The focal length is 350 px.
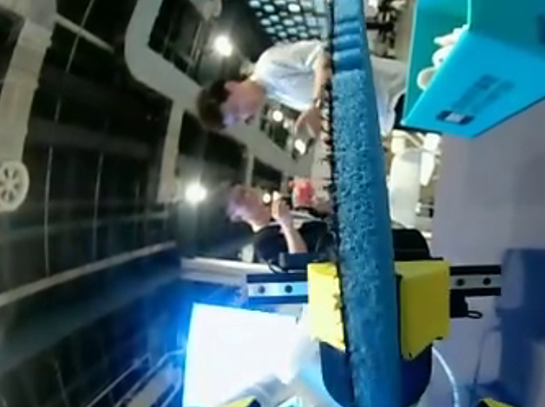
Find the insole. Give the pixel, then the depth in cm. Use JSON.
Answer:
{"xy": [355, 170], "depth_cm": 4.4}

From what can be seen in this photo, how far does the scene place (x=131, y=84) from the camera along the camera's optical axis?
17.184ft

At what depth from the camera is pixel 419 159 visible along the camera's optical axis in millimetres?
1574

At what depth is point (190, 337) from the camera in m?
1.89

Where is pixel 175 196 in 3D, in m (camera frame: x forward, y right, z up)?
(6.547, -1.885, 0.187)

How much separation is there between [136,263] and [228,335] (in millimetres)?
4442

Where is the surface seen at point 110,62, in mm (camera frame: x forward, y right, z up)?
(4750, -2684, 2302)

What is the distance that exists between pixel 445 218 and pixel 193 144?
6.57m

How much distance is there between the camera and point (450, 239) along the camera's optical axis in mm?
645

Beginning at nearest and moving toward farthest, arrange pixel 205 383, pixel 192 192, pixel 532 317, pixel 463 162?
pixel 532 317
pixel 463 162
pixel 205 383
pixel 192 192

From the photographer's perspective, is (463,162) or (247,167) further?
(247,167)

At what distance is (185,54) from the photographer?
20.210 ft

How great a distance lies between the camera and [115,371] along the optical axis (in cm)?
512.8

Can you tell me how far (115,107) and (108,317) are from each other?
131.58 inches

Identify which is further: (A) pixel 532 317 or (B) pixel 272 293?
(A) pixel 532 317

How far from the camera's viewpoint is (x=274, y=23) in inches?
294.25

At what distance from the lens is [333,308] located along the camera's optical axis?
0.316 ft

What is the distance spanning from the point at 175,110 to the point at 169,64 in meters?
0.90
